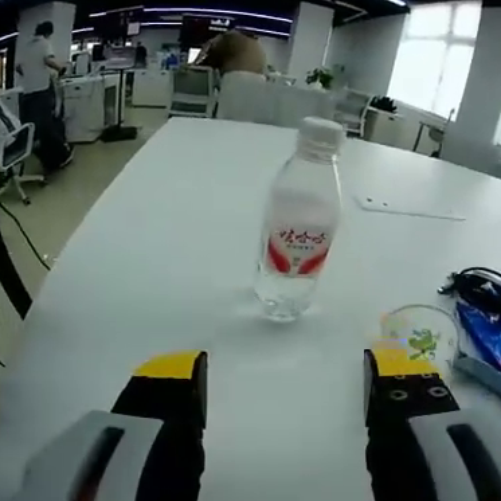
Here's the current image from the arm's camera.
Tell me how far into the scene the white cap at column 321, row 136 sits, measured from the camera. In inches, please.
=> 6.8
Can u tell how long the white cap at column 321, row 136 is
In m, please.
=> 0.030
